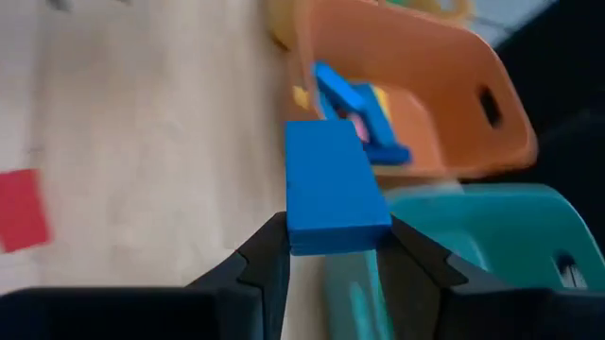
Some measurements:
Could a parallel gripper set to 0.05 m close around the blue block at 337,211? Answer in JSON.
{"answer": true}
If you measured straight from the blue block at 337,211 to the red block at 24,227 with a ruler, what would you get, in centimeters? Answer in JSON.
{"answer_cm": 26.8}
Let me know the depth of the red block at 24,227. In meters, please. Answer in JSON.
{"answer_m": 0.234}
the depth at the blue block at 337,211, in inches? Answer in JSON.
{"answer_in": 3.6}
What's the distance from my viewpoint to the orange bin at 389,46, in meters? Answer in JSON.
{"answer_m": 0.383}
